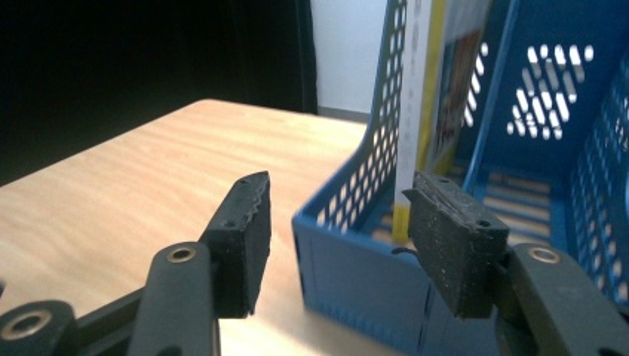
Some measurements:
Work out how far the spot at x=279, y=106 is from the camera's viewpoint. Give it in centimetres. ~163.5 centimetres
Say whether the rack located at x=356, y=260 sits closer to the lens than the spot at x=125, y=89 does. yes
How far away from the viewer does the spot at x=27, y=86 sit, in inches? ~38.5 inches
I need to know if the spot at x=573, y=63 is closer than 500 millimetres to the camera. yes
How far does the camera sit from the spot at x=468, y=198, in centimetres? ~8.3 centimetres
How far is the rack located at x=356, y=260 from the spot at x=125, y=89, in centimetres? ~137.3 centimetres
